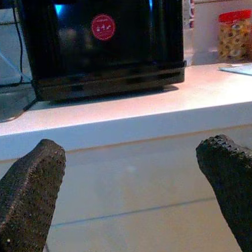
A gripper closing on the round red sticker located at (102, 26) needs an opening of about 4.6 cm.
